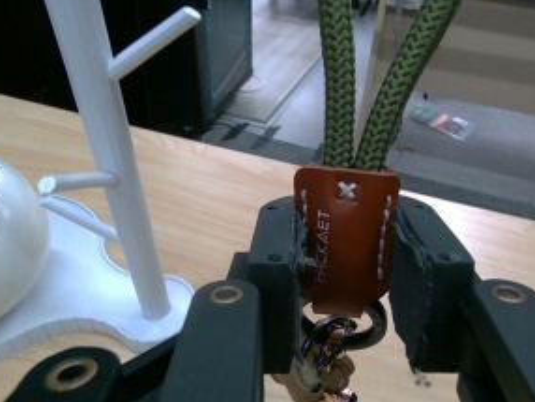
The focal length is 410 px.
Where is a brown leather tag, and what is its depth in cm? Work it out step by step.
Position in the image: (345, 197)
Endpoints: (334, 313), (348, 168)
Size in the image = sqrt((348 - 334)**2 + (313 - 168)**2) = 146 px
Actual size ~ 3.5 cm
Depth = focal length * actual size / size in the image = 410 * 3.5 / 146 = 9.8 cm
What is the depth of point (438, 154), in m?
1.747
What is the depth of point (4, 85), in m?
1.287
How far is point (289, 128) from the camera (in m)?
1.818
